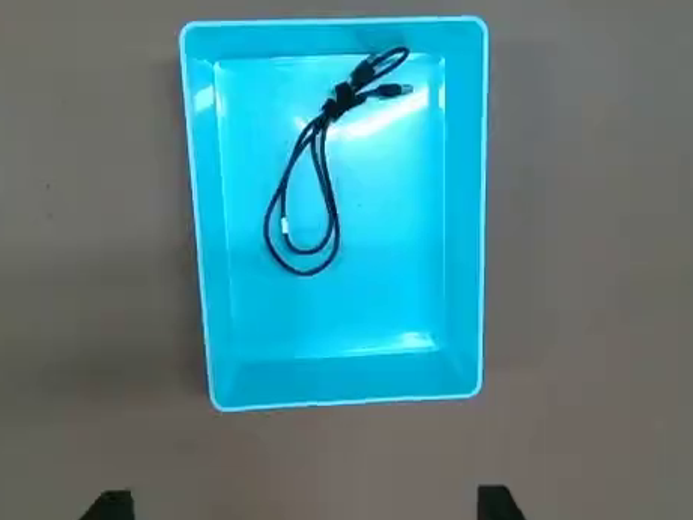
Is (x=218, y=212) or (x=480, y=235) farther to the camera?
(x=218, y=212)

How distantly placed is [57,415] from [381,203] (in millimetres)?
401

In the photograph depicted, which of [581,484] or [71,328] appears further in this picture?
[581,484]

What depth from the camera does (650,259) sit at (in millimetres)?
609

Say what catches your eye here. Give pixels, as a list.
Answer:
- narrower looped black cable [331, 218]

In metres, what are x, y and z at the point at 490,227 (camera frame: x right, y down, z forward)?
(0.146, -0.032, 0.592)

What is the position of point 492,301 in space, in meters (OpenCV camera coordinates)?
(0.152, 0.043, 0.605)

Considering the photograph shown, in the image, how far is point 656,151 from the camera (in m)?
0.590

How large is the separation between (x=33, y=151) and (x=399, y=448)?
0.476m

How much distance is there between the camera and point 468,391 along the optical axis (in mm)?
523

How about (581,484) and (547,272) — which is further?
(581,484)

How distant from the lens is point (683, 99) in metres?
0.583

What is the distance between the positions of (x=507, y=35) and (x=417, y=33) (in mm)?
120

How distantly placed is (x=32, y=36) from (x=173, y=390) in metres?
0.361

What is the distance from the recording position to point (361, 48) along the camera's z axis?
535 mm

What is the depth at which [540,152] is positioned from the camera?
58.3 cm

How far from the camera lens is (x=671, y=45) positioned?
57.4 centimetres

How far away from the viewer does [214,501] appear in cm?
62.3
